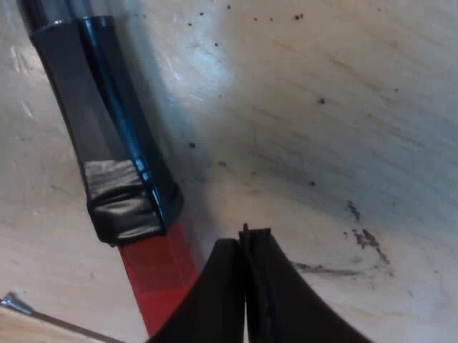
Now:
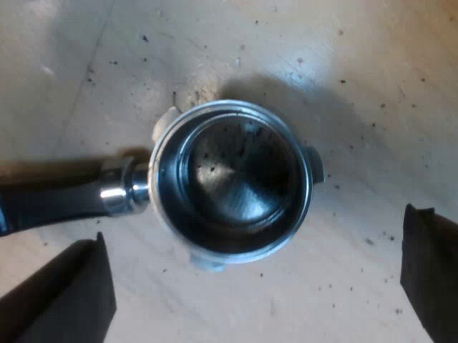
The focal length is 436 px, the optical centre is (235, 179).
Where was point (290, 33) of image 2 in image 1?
out of view
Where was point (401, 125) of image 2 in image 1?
out of view
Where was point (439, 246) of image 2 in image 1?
on the gripper
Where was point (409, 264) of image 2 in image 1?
on the gripper
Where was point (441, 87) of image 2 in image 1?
out of view
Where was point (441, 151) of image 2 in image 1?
out of view
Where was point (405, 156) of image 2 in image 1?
out of view
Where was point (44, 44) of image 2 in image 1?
out of view
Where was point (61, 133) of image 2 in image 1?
out of view
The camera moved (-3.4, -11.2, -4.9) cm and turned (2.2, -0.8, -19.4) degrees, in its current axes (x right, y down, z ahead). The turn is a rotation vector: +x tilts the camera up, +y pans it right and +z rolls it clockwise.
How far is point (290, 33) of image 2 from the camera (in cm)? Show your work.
Same point in image 1: out of view, so can't triangulate
Depth ≈ 16.9 cm
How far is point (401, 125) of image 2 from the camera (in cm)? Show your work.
Same point in image 1: out of view, so can't triangulate
Depth ≈ 16.9 cm
